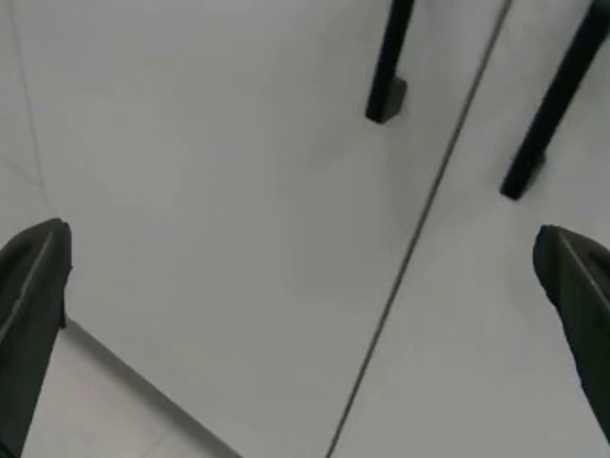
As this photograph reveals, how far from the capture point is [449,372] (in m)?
0.397

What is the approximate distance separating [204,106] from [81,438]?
1.823 ft

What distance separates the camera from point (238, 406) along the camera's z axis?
0.573 metres

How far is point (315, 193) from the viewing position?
0.395m

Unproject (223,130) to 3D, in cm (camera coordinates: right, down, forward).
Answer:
(-5.6, -6.6, 41.8)

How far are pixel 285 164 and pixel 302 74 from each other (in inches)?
2.49

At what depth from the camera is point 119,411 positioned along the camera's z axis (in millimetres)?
815

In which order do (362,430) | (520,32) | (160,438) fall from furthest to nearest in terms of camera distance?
1. (160,438)
2. (362,430)
3. (520,32)

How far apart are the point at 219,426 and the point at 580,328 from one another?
0.551 meters

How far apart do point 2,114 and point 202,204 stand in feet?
0.855

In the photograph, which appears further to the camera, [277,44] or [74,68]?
[74,68]

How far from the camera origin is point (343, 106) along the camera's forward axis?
13.90 inches

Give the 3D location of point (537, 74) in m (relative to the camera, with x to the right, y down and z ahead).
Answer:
(0.103, -0.068, 0.283)

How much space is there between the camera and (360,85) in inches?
13.44

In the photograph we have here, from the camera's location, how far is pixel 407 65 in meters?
0.319

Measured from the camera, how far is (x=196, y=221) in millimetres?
479

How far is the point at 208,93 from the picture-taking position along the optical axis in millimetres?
409

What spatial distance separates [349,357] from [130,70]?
0.860ft

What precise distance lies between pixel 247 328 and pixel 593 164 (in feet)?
0.993

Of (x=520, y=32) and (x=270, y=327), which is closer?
(x=520, y=32)

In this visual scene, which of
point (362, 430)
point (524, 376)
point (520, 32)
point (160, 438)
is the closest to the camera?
point (520, 32)

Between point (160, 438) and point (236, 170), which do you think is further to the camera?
point (160, 438)

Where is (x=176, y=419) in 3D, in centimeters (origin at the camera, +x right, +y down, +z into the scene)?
(-14.8, 21.8, 68.2)
